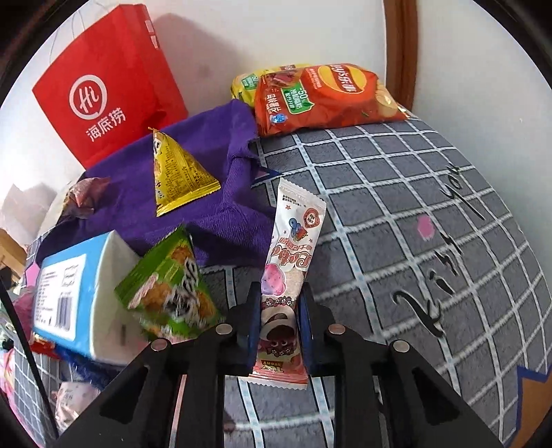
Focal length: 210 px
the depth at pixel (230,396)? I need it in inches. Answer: 3.9
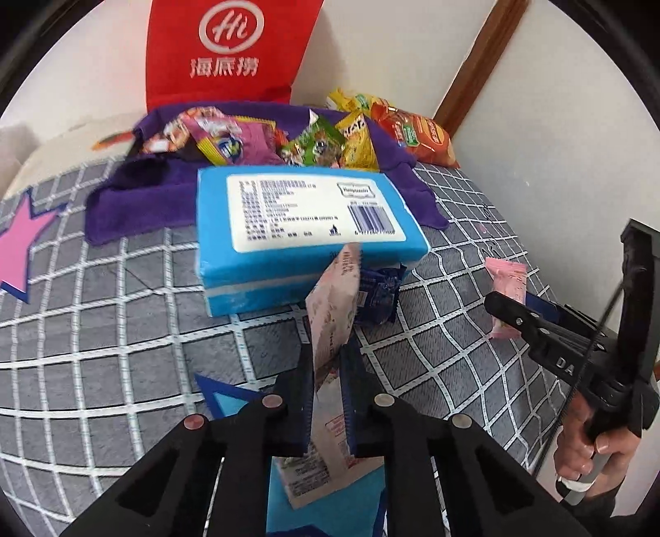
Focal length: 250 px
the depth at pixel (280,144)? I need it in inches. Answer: 8.9
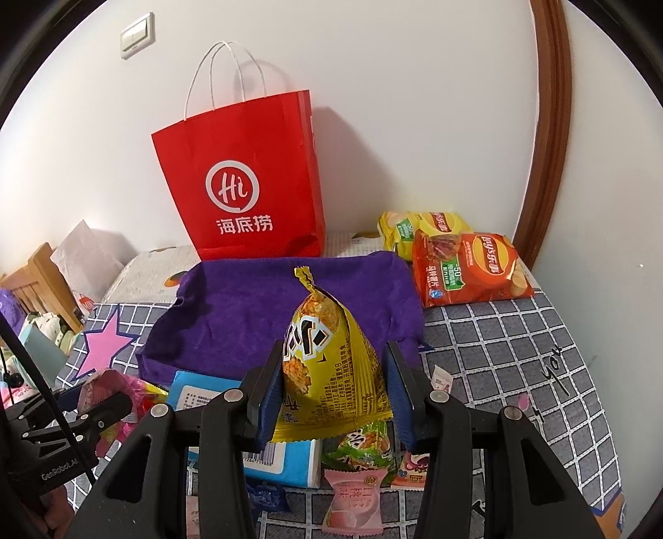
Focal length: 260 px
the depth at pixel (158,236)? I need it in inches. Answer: 19.4
